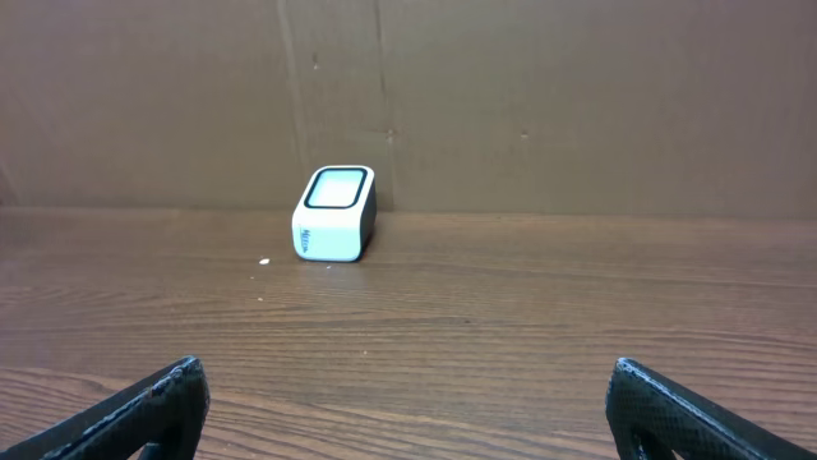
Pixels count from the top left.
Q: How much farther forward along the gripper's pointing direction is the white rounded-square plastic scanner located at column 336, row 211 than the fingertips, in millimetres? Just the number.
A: 409
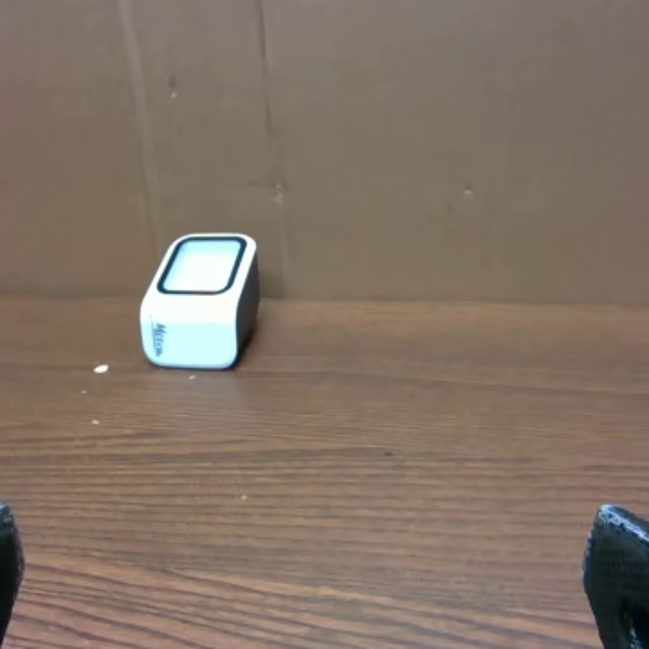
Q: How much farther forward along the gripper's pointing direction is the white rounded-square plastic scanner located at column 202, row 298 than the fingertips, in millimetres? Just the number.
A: 409
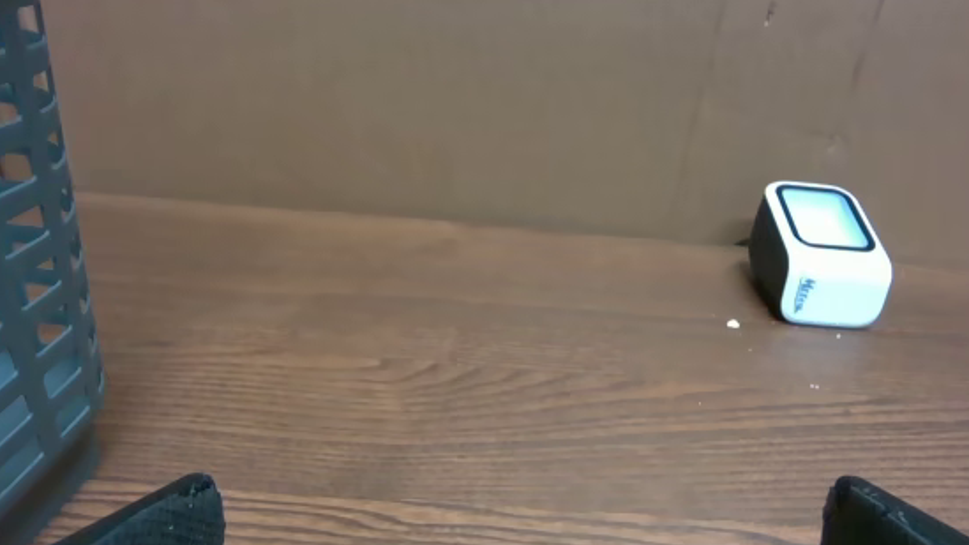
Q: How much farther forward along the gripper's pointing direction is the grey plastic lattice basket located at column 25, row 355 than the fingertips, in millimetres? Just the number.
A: 119
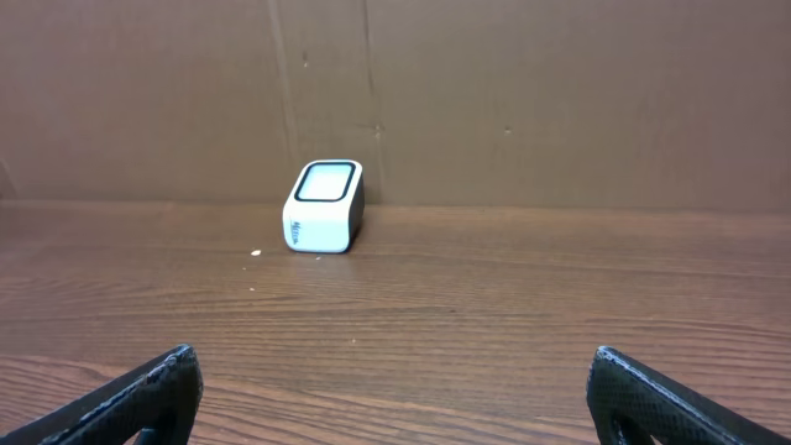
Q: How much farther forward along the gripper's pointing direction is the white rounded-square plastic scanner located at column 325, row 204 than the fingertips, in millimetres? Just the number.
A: 409
